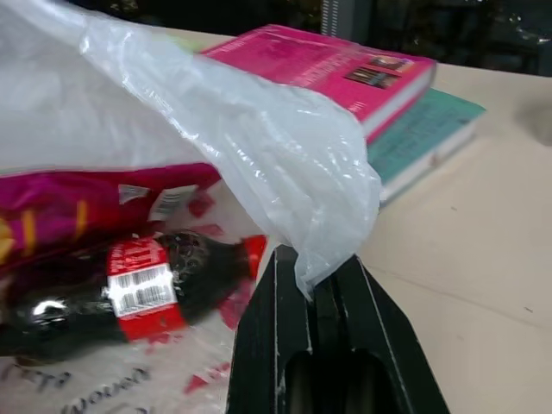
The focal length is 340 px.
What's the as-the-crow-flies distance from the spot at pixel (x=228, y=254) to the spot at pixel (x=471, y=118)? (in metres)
0.278 m
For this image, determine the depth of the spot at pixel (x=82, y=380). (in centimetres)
19.0 cm
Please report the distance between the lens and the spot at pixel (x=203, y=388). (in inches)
7.3 in
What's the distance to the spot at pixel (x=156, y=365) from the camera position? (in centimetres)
19.4 cm
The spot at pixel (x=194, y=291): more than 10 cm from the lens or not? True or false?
True
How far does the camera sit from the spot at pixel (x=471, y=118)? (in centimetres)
32.7 cm
